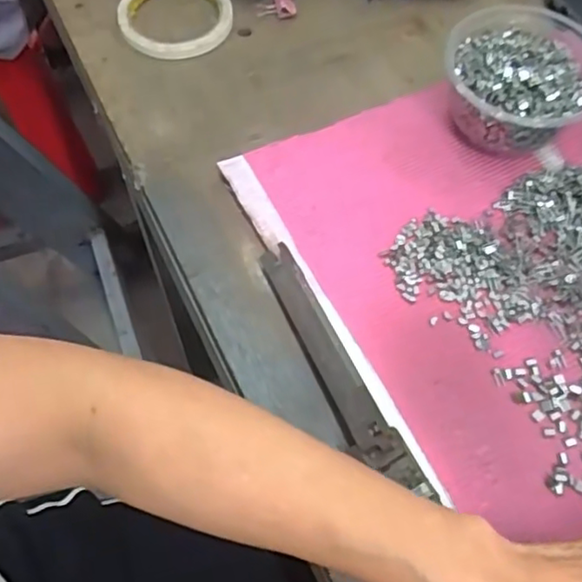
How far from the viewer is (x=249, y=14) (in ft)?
1.820

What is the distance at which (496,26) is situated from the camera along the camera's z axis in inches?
18.26

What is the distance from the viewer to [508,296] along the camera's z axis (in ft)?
1.371

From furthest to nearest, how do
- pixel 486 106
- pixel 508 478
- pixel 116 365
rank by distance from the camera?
pixel 486 106
pixel 508 478
pixel 116 365

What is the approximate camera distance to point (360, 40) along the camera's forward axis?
550 millimetres

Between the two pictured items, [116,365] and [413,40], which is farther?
[413,40]

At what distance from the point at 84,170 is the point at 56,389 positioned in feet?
3.524

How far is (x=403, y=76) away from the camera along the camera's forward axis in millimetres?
513

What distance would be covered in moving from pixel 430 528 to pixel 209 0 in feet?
1.549

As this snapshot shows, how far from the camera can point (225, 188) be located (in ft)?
1.545

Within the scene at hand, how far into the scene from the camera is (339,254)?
1.433 ft

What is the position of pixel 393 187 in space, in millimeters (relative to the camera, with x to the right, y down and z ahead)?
(74, -76, 458)

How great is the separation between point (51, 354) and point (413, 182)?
279 mm

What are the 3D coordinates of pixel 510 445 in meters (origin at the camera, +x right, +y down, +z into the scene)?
(0.130, 0.091, 0.377)

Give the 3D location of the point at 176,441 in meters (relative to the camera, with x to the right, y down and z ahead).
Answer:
(-0.053, 0.070, 0.299)

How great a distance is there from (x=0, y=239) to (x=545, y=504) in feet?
3.097

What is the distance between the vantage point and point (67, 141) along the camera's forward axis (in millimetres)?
1226

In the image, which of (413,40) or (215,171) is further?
(413,40)

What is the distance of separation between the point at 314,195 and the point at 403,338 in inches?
4.85

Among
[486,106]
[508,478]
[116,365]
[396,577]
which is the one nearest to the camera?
[396,577]

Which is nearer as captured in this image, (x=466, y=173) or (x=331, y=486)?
(x=331, y=486)

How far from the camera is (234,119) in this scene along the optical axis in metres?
0.503

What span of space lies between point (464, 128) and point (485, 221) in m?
0.074
